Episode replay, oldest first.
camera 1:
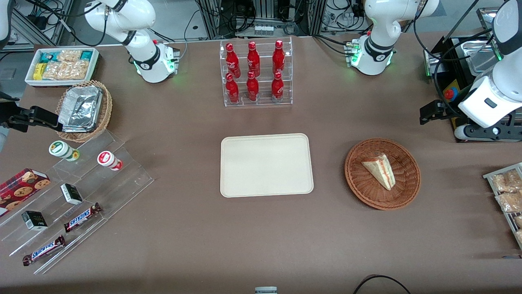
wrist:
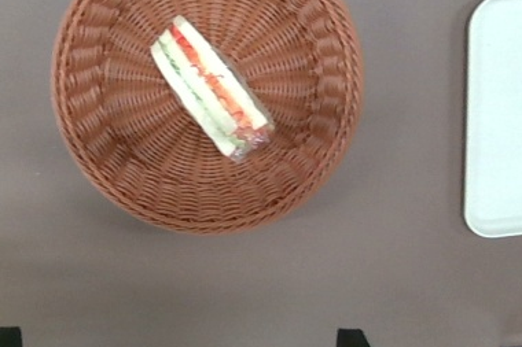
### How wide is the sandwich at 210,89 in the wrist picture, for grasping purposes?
~5.3 centimeters

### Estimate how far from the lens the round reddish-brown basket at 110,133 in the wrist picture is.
~55.3 centimeters

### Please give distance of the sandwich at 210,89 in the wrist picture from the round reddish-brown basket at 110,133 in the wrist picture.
~14.5 centimeters

